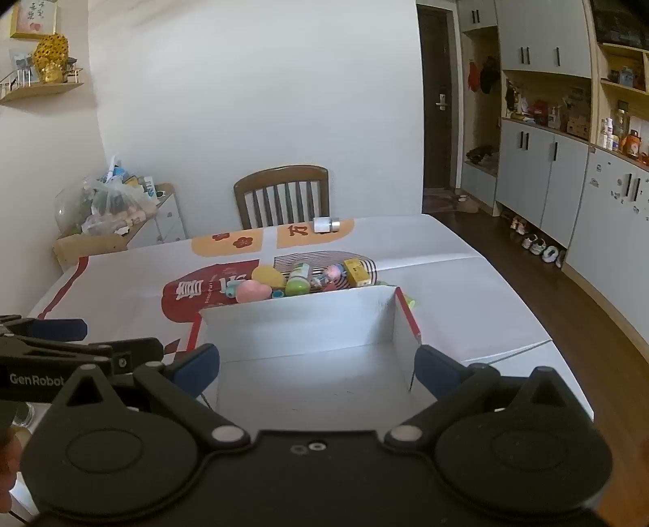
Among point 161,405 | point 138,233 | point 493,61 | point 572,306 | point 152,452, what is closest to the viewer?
point 152,452

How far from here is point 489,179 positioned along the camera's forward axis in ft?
8.133

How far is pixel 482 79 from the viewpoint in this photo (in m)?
2.294

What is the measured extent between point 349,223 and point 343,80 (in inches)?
33.11

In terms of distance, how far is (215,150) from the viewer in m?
1.281

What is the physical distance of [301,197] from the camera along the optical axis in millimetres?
1470

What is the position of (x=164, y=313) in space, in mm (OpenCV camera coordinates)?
(-317, 74, 558)

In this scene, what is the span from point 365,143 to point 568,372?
1309 millimetres

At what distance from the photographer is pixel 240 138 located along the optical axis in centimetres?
127.2

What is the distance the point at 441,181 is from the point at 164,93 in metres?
2.937

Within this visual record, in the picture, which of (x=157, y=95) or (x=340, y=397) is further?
(x=157, y=95)

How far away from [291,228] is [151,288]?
40.8 cm

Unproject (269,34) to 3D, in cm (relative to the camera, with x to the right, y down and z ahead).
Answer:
(-22.2, -109.5, 102.0)

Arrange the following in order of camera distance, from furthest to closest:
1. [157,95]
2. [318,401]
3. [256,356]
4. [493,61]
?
[493,61] > [157,95] > [256,356] > [318,401]

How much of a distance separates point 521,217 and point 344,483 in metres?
2.881

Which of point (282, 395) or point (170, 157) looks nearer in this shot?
point (282, 395)

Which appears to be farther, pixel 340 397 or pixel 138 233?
pixel 138 233

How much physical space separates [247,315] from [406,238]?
1.571 ft

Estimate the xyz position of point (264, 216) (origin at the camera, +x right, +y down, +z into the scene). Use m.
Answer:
(-0.276, -0.307, 1.482)

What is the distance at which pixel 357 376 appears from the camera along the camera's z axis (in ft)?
1.340

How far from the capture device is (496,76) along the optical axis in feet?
7.117

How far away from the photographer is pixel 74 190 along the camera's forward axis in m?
0.818

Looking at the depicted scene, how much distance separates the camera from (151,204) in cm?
102.7
